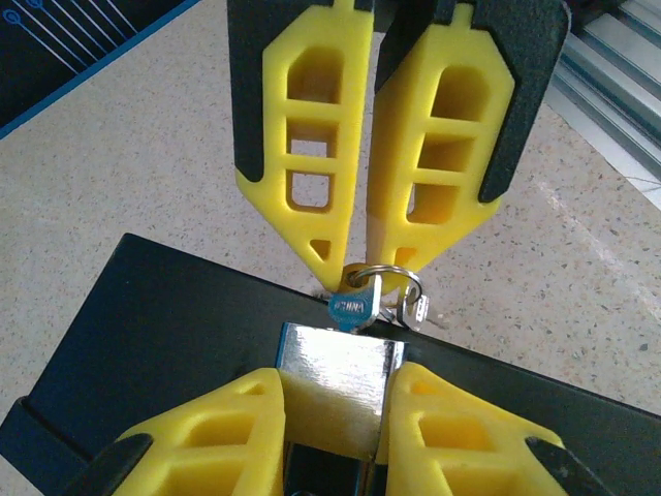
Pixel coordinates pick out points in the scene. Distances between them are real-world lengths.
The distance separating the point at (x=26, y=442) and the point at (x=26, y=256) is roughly 41.8 cm.
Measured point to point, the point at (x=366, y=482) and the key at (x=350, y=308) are 3.7 cm apart.
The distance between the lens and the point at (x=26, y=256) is 46.0 cm.
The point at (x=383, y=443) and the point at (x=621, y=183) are 27.7 cm apart.
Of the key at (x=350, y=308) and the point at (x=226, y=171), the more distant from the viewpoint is the point at (x=226, y=171).
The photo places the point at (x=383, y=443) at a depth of 8.1 cm.
